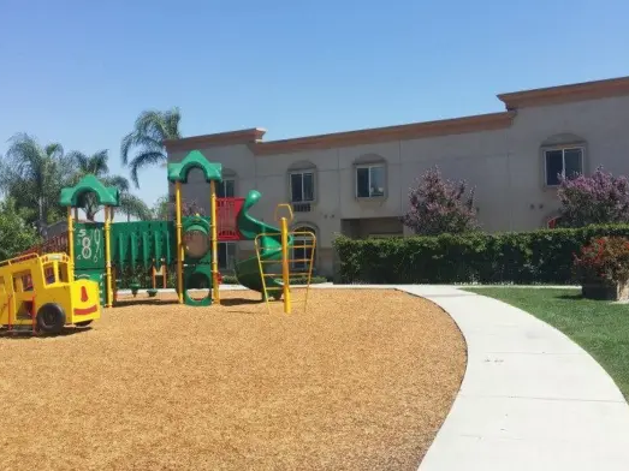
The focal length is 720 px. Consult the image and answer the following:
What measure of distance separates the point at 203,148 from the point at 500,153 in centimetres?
1631

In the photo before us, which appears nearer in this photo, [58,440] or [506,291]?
[58,440]

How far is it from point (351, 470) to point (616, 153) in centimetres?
2616

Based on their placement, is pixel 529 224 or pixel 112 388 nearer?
pixel 112 388

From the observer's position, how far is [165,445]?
19.1 ft

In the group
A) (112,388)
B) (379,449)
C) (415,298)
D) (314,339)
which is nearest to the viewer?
(379,449)

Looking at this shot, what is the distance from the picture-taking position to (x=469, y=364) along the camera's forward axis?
337 inches

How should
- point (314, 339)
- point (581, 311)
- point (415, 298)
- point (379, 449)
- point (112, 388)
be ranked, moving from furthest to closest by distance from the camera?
point (415, 298), point (581, 311), point (314, 339), point (112, 388), point (379, 449)

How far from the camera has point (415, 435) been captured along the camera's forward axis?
5772 mm

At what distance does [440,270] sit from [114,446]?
20594 millimetres

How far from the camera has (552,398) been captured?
22.1ft

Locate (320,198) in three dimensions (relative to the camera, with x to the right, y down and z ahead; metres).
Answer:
(0.30, -1.80, 35.28)

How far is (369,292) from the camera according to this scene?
63.7 feet

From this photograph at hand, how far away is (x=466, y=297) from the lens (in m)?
17.2

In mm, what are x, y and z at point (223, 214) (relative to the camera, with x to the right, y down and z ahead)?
(-2385, -550, 18825)

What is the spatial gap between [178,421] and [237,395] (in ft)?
3.36

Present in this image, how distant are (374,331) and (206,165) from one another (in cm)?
806

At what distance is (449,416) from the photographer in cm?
621

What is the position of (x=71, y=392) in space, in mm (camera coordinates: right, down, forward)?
(-2660, 1720, 7933)

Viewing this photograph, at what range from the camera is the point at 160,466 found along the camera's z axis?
17.4 feet

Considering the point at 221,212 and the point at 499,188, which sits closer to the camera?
the point at 221,212

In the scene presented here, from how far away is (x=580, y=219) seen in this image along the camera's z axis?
2692 centimetres

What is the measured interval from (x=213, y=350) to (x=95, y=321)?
510cm
